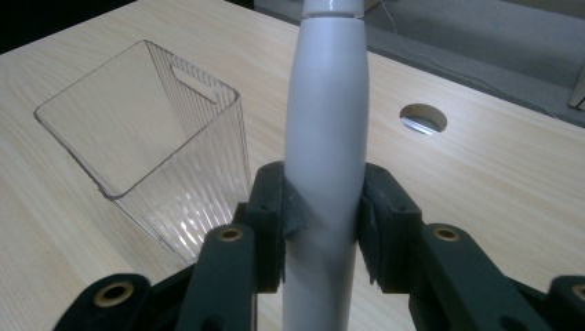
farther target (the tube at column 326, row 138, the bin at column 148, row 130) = The bin
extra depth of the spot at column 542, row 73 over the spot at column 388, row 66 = 1052 mm
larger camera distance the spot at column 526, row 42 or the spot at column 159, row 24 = The spot at column 526, row 42
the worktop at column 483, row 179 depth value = 276 mm
